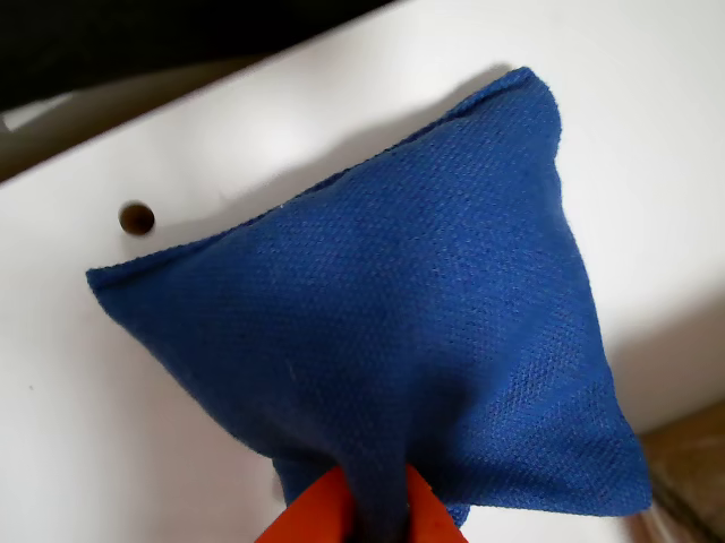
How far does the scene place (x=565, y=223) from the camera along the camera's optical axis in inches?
3.31

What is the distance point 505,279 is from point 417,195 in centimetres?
2.5

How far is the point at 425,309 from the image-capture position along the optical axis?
76 millimetres

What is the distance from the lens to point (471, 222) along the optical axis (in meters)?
0.07

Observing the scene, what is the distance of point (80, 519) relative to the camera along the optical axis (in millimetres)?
107

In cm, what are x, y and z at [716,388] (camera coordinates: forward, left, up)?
(9.8, -9.0, -2.8)

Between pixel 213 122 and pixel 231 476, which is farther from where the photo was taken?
pixel 231 476

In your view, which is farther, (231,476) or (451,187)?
(231,476)

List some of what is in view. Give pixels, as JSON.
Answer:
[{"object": "blue bag", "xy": [375, 329]}]

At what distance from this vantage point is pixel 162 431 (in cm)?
10.0

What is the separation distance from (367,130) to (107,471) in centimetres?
10.8

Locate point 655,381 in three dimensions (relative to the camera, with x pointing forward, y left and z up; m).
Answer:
(0.097, -0.073, -0.026)

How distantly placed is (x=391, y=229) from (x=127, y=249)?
0.06 metres

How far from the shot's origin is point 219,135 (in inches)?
3.21

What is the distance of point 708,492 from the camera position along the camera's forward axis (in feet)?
0.25

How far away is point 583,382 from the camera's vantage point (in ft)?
0.29

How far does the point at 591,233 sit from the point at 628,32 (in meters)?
0.04
